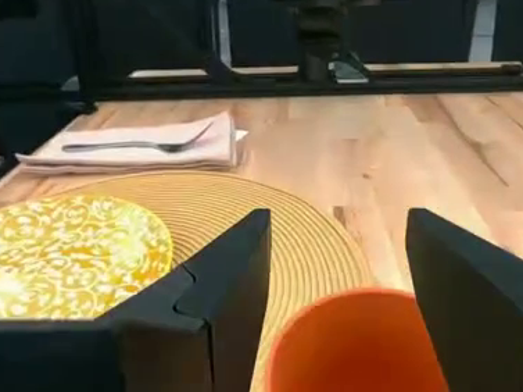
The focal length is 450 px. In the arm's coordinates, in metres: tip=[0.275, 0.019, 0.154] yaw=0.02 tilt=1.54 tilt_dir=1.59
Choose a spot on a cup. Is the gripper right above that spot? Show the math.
Cup: pixel (355, 342)
Where the gripper would land: below the image
Error right in the image ≈ 0.011 m
Error up in the image ≈ 0.047 m
Image right, in the arm's axes = (cos(yaw), sin(yaw)) = (cos(0.02), sin(0.02)) = (1.000, 0.020)
Image up, in the arm's axes = (-sin(yaw), cos(yaw)) = (-0.020, 1.000)
Move = error right × image right + error up × image up = 0.011 × (1.000, 0.020) + 0.047 × (-0.020, 1.000) = (0.010, 0.047) m
Target = tip + move = (0.275, 0.019) + (0.010, 0.047) = (0.285, 0.066) m
Length of the move = √(0.010² + 0.047²) = 0.048 m
Lined up (within 0.02 m)? 0.048 ≥ 0.02, so no
